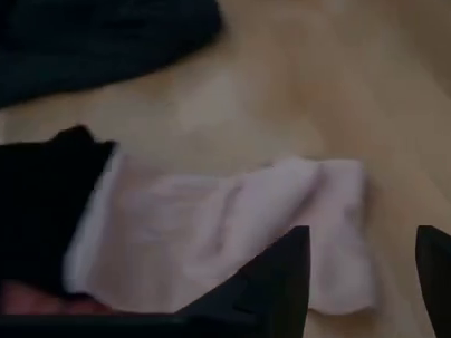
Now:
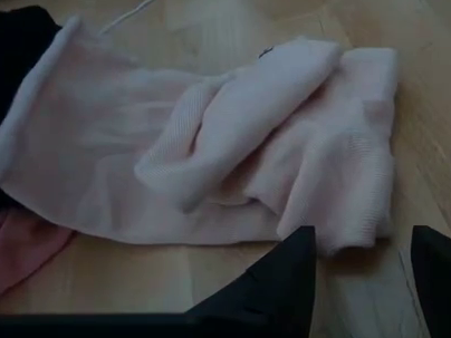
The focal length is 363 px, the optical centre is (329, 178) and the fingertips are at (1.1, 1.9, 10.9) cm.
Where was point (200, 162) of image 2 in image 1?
[228, 259]
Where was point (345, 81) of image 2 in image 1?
[327, 189]
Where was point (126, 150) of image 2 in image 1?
[162, 244]
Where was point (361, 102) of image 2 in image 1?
[340, 206]
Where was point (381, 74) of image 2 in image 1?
[353, 183]
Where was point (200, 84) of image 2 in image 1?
[217, 191]
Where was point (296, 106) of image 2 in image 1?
[292, 211]
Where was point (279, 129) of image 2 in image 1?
[282, 229]
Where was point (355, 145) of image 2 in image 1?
[341, 240]
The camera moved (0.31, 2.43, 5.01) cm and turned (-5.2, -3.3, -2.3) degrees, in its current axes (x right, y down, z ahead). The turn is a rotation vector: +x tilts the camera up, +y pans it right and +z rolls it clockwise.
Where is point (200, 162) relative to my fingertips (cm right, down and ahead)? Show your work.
Same point in image 1: (228, 259)
Lens distortion: small
With the camera's turn undone = (228, 259) rotated by (5.2, 3.3, 2.3) degrees = (249, 221)
Disparity in y = 221 − 162 = 59 px
Pixels from centre = 221 − 178 = 43 px
Depth = (focal length × move down − pixels from centre × move ahead) / disparity = (363 × 2.43 − 43 × 5.01) / 59 = (882.09 − 215.43) / 59 = 666.66 / 59 = 11.3 cm
Right of the camera = (x − centre x) × depth / focal length = (200 − 329) × 11.3 / 363 = -4.0 cm
Down from the camera = (y − centre y) × depth / focal length = (162 − 178) × 11.3 / 363 = -0.5 cm
From the fingertips = (right, down, depth) − fingertips = (-4.0, -0.5, 11.3) − (1.1, 1.9, 10.9) = (-5.1, -2.4, 0.4) cm
Between the fingers? no
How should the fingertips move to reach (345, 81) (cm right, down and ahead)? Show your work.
Same point in image 1: (327, 189)
Lens distortion: small
With the camera's turn undone = (327, 189) rotated by (5.2, 3.3, 2.3) degrees = (348, 156)
Disparity in y = 156 − 81 = 75 px
Pixels from centre = 156 − 178 = -22 px
Depth = (focal length × move down − pixels from centre × move ahead) / disparity = (363 × 2.43 − (-22) × 5.01) / 75 = (882.09 − (-110.22)) / 75 = 992.31 / 75 = 13.2 cm
Right of the camera = (x − centre x) × depth / focal length = (345 − 329) × 13.2 / 363 = 0.6 cm
Down from the camera = (y − centre y) × depth / focal length = (81 − 178) × 13.2 / 363 = -3.5 cm
From the fingertips = (right, down, depth) − fingertips = (0.6, -3.5, 13.2) − (1.1, 1.9, 10.9) = (-0.5, -5.4, 2.3) cm
Between the fingers? no
